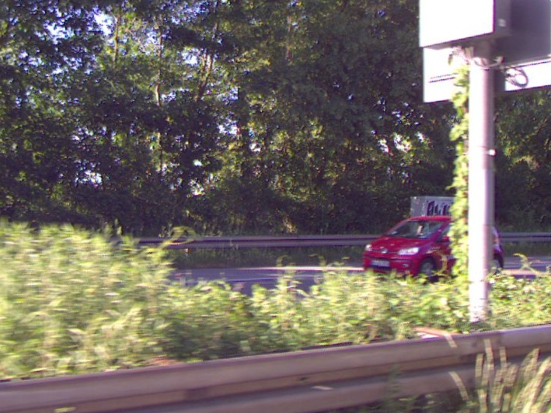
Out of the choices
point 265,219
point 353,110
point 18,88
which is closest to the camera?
point 18,88

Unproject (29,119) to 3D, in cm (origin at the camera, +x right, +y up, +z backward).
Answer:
(-695, 239, -2084)

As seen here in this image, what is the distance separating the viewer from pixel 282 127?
27659 millimetres

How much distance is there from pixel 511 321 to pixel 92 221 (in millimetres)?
18718

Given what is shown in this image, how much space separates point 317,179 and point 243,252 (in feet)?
23.1

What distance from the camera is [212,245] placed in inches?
833

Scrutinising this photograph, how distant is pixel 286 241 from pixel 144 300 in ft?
62.9

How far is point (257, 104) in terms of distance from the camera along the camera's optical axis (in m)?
28.1

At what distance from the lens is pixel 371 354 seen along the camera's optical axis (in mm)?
4148

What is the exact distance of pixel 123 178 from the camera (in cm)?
2294

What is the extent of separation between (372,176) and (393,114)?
403 centimetres

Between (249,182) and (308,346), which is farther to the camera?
(249,182)

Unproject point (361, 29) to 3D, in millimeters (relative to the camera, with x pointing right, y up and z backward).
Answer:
(2581, 5314, -25007)

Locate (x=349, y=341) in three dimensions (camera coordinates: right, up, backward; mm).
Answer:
(411, -763, -4686)

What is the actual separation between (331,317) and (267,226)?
20.7m

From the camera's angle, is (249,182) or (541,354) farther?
(249,182)

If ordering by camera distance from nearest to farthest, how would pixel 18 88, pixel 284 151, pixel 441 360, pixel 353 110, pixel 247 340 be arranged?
pixel 247 340, pixel 441 360, pixel 18 88, pixel 353 110, pixel 284 151

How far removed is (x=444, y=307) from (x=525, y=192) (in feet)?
110

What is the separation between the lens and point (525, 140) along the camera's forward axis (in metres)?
35.6

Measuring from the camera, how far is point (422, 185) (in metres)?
31.6

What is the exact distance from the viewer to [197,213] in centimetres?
2493

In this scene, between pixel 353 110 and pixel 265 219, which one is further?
pixel 265 219

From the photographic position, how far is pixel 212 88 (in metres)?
26.9
